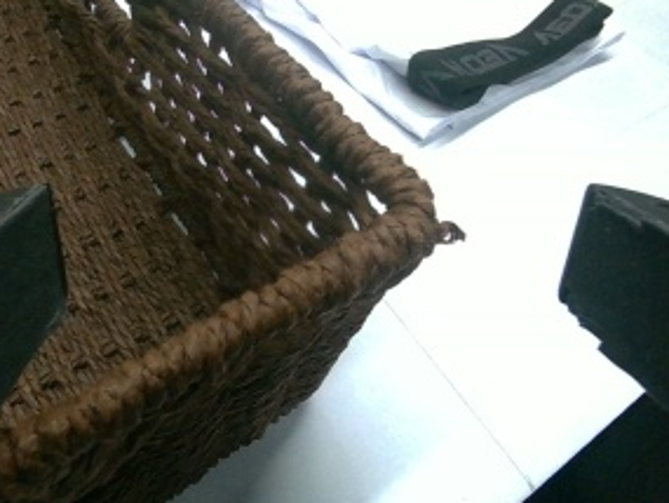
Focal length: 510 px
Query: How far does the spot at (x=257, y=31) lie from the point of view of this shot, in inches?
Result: 5.1 in.
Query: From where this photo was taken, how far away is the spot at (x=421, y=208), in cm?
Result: 10.3 cm.
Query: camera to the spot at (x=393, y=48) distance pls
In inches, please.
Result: 11.8 in.
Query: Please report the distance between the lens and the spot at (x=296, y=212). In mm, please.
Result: 141 mm.
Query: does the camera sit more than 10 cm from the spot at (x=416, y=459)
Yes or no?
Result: Yes.
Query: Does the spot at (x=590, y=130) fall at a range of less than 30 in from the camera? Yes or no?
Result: Yes.
